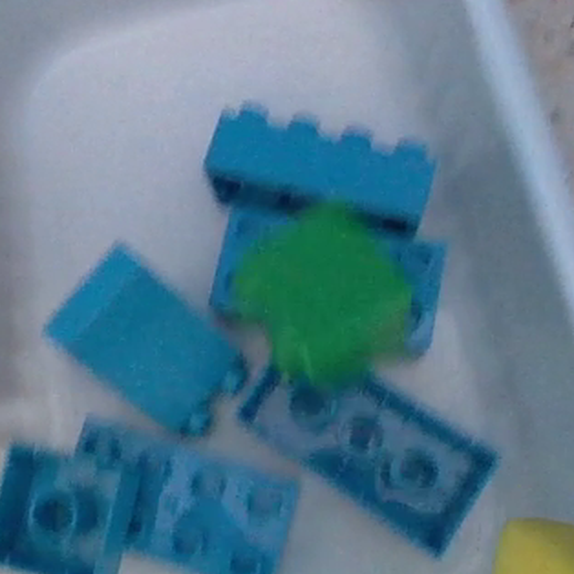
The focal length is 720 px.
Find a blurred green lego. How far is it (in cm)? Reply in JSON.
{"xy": [326, 293], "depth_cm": 18.6}
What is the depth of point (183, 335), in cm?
19.7
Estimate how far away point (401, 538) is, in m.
0.201
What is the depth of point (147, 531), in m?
0.194
